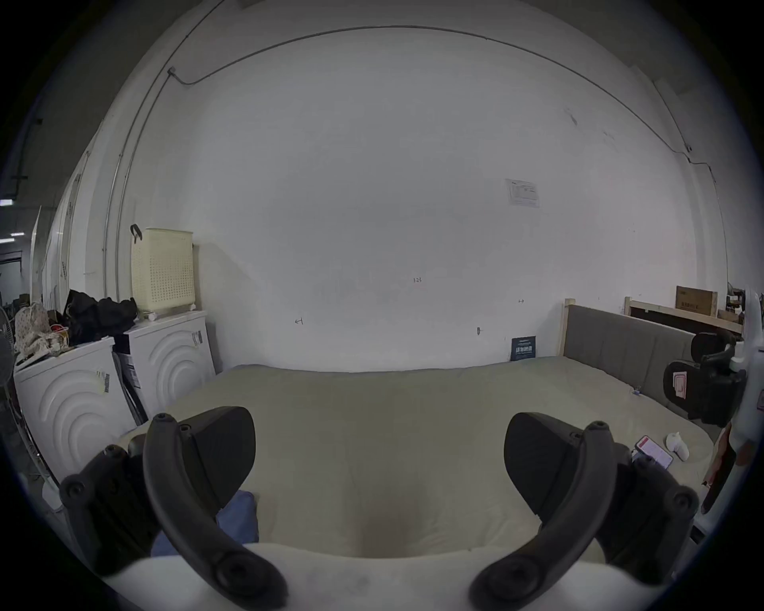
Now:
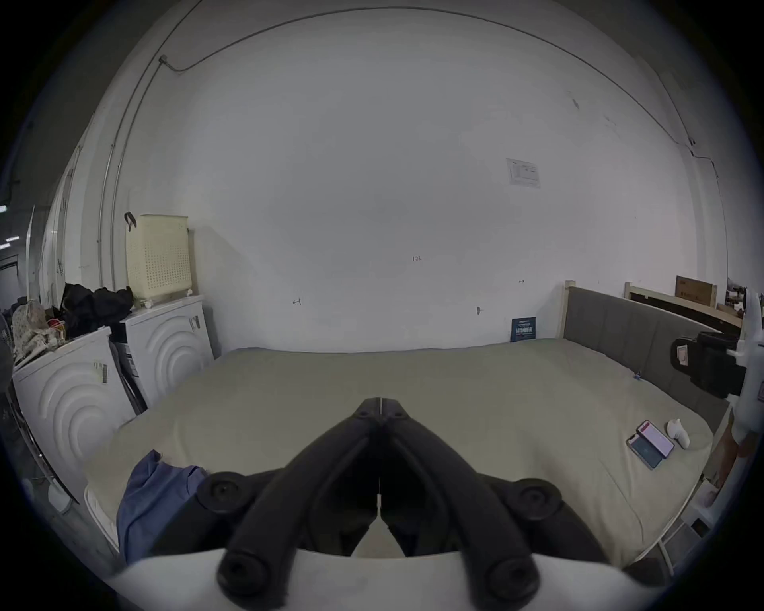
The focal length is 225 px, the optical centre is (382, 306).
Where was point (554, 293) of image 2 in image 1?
[554, 311]
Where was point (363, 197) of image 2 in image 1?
[365, 219]
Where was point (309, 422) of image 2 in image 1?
[310, 441]
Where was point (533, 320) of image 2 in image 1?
[532, 339]
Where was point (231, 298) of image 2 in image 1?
[234, 315]
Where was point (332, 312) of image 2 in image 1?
[333, 331]
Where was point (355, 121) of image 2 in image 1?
[358, 143]
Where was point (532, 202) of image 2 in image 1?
[531, 222]
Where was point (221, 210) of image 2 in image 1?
[226, 227]
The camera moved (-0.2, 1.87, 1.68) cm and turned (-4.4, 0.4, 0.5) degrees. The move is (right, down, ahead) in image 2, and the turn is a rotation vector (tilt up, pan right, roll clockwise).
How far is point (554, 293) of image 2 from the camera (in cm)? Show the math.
Same point in image 1: (554, 311)
Lens distortion: too large to triangulate
Estimated depth ≈ 113.2 cm
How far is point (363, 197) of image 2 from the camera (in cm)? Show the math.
Same point in image 1: (365, 219)
Lens distortion: too large to triangulate
Estimated depth ≈ 104.6 cm
